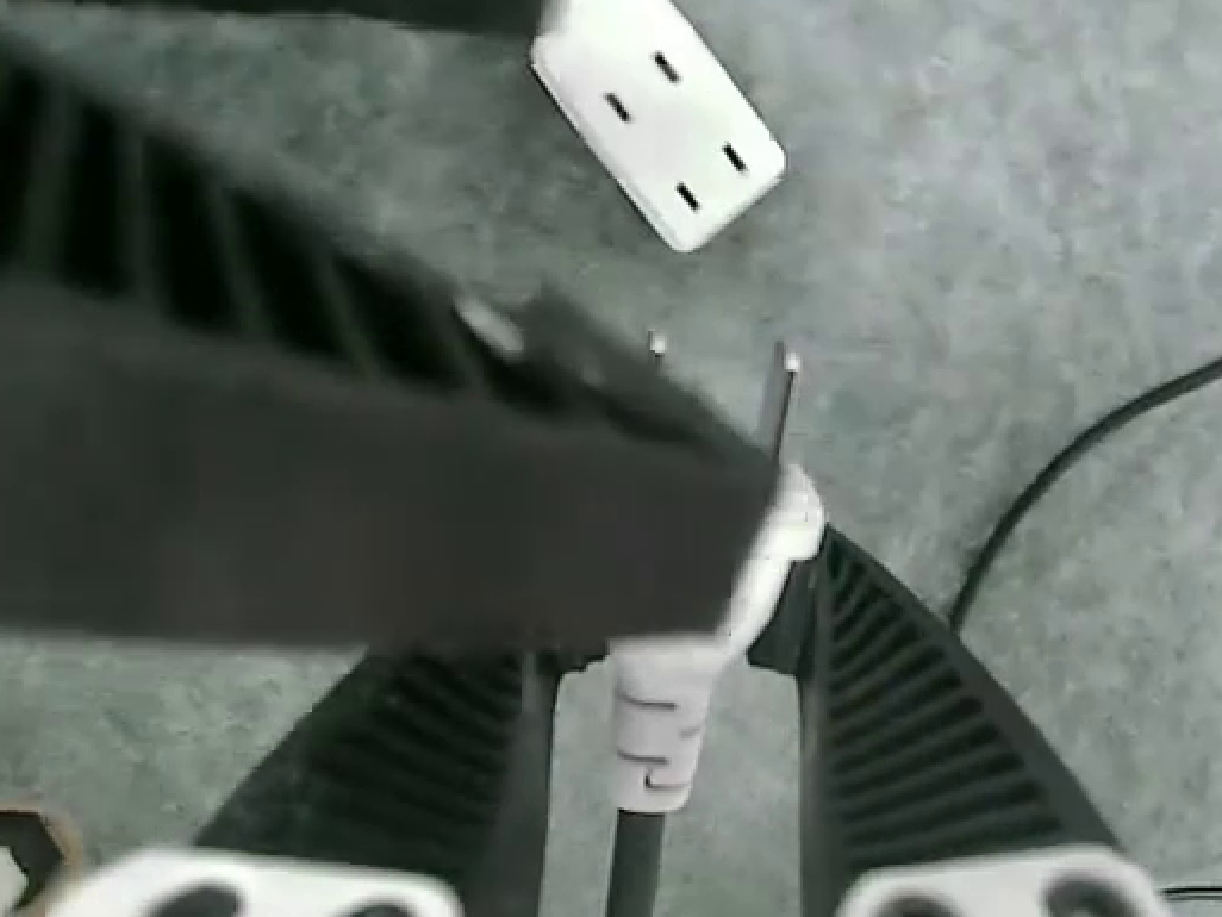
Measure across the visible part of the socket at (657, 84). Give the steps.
True span ~ 3.0 cm
Opposite edges: (584, 143), (705, 47)
Span in pixels = sqrt((705 - 584)**2 + (143 - 47)**2) = 154 px
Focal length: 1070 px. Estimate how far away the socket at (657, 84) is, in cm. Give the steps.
Depth = focal length * true span / span in pixels = 1070 * 3.0 / 154 = 20.8 cm
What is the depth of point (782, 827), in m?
0.277
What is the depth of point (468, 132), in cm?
22.0
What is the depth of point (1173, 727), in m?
0.301
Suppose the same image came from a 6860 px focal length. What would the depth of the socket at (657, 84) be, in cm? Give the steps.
Depth = focal length * true span / span in pixels = 6860 * 3.0 / 154 = 133.6 cm
